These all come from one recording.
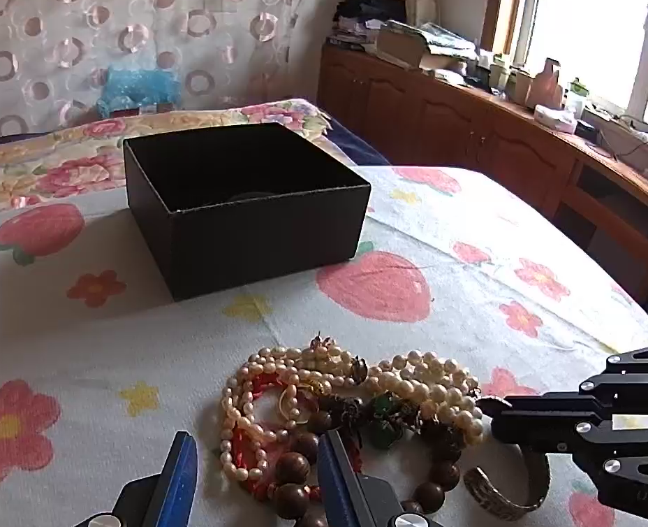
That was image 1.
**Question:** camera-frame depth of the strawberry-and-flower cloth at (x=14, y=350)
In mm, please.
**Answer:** 179

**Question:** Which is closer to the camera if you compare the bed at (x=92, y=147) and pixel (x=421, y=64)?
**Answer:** bed at (x=92, y=147)

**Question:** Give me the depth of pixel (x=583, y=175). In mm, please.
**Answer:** 1160

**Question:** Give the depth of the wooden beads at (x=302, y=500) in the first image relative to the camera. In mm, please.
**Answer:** 137

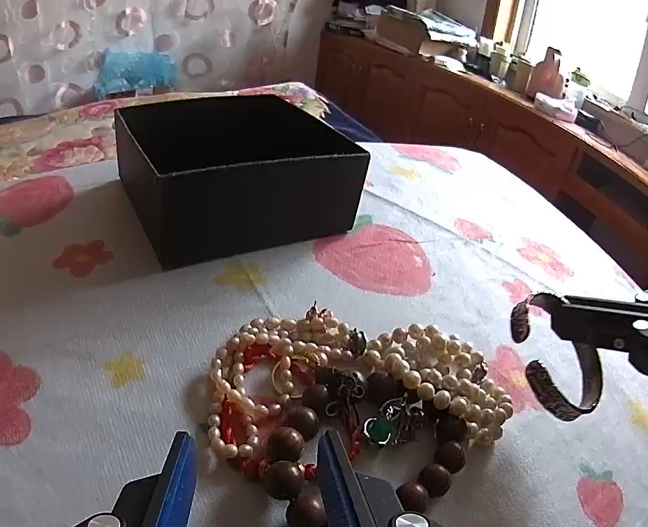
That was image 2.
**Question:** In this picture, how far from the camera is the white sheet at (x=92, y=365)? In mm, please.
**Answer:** 162

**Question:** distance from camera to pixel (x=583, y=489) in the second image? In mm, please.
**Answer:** 158

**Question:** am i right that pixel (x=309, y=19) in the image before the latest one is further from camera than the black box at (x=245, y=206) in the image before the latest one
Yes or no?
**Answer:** yes

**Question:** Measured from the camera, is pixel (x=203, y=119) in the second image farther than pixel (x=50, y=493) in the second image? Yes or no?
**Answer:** yes

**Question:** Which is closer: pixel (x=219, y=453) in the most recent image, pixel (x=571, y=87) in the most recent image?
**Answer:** pixel (x=219, y=453) in the most recent image

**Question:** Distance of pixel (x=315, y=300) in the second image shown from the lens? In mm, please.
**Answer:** 223

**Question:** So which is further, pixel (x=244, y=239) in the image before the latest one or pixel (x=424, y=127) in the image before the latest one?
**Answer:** pixel (x=424, y=127) in the image before the latest one

